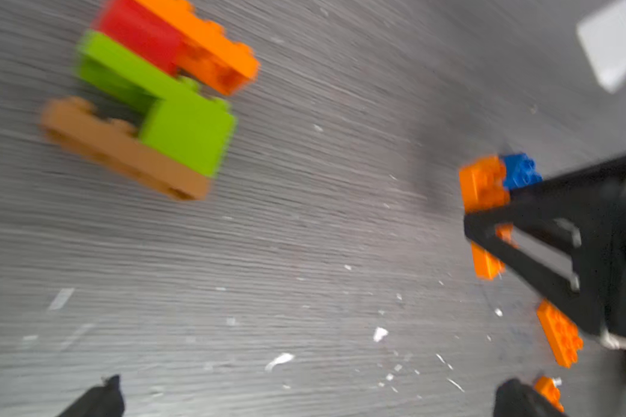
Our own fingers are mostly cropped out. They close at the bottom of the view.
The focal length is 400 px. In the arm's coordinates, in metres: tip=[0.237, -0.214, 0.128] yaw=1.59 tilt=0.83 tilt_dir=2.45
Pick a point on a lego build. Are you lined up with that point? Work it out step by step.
Lego build: at (158, 85)
Where the gripper would land, going straight down: (157, 327)
Error right in the picture ≈ -0.013 m
Error up in the picture ≈ 0.096 m
Picture right, in the arm's axes = (cos(yaw), sin(yaw)) = (cos(1.59), sin(1.59)) = (-0.019, 1.000)
Picture up, in the arm's axes = (-sin(yaw), cos(yaw)) = (-1.000, -0.019)
Move = error right * picture right + error up * picture up = -0.013 * (-0.019, 1.000) + 0.096 * (-1.000, -0.019) = (-0.096, -0.015) m
Target = tip + move = (0.237, -0.214) + (-0.096, -0.015) = (0.141, -0.229) m
Distance to move = sqrt((-0.096)^2 + (-0.015)^2) = 0.097 m
Lined up (within 0.02 m)? 0.097 >= 0.02, so no
